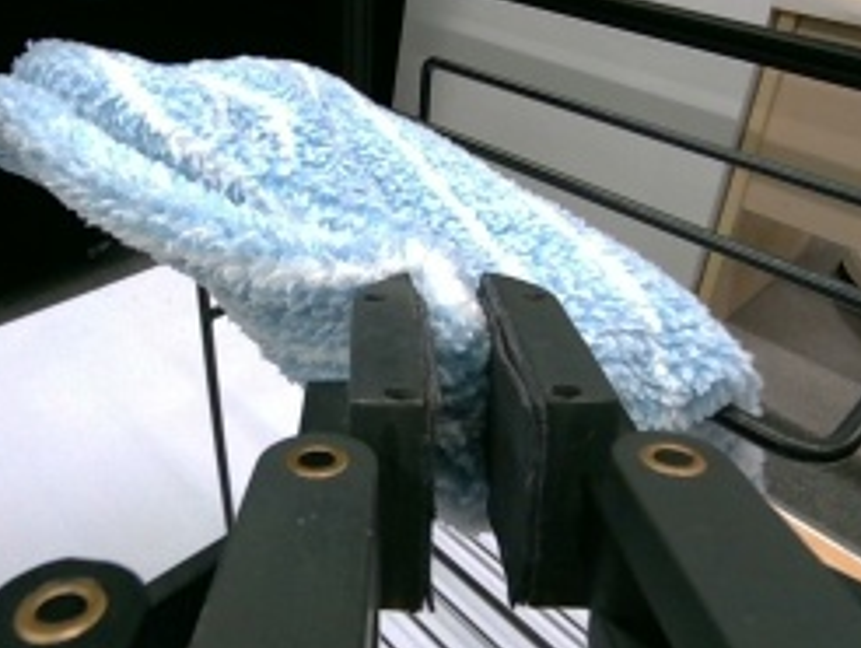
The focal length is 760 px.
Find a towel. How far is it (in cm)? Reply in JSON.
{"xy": [236, 162], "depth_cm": 14.4}
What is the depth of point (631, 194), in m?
1.516
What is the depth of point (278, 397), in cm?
51.8
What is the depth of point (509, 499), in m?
0.086
